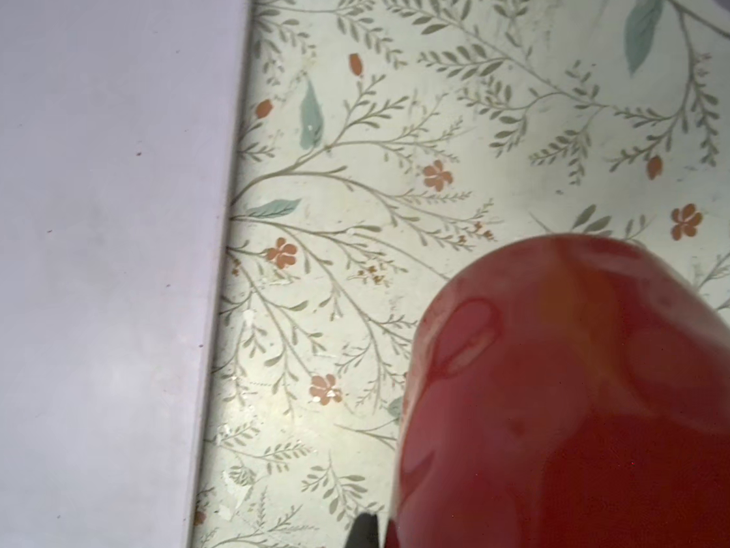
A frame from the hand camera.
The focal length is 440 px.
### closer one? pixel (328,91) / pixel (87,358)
Pixel (328,91) is closest.

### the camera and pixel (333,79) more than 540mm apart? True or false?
false

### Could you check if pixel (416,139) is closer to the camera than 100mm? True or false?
false

